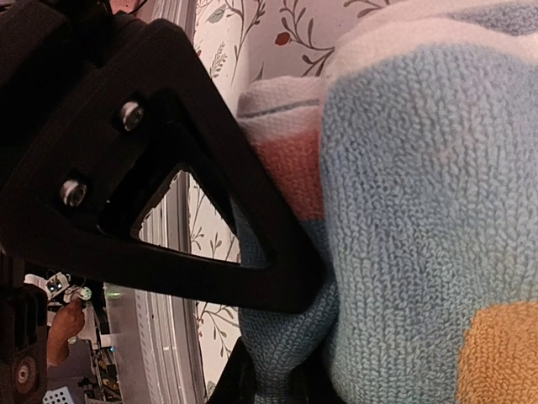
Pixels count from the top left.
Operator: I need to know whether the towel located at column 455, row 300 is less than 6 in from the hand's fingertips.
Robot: yes
